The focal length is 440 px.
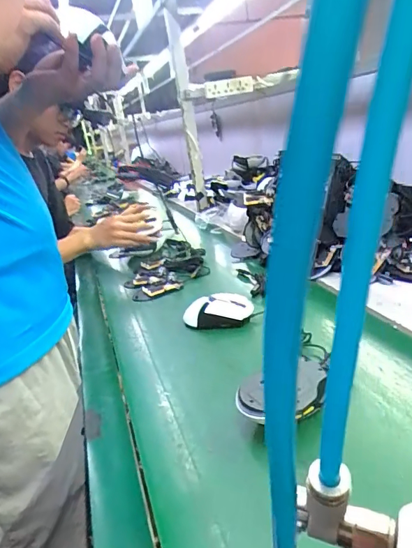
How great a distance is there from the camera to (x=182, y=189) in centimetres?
261.7

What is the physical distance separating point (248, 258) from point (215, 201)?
698 mm

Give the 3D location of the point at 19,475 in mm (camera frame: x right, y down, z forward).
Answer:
(-223, 242, 528)

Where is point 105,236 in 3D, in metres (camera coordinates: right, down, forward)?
(-0.267, -0.099, 1.163)

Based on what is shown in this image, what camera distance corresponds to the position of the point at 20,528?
543 millimetres

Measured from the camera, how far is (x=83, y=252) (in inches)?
51.79

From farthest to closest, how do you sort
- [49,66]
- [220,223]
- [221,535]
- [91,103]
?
[220,223]
[91,103]
[221,535]
[49,66]

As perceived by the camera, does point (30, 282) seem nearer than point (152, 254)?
Yes

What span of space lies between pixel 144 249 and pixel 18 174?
0.717m

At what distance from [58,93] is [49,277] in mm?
332

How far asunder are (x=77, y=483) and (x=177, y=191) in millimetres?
2286

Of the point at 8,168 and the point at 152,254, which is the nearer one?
the point at 8,168

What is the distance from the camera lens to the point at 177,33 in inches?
97.38

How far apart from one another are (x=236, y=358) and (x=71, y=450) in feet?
1.034

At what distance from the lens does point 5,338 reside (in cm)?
53.7

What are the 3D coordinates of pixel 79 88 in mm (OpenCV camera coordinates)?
(-206, -303, 718)

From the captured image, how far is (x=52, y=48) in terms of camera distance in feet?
2.198

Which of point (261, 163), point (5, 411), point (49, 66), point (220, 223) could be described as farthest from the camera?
point (261, 163)

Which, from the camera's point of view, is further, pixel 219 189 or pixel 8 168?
pixel 219 189

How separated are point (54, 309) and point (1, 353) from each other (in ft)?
0.378

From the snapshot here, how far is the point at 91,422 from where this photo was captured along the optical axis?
22.03 inches

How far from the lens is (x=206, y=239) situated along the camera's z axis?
1.468 metres

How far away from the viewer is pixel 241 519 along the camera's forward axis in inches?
31.25
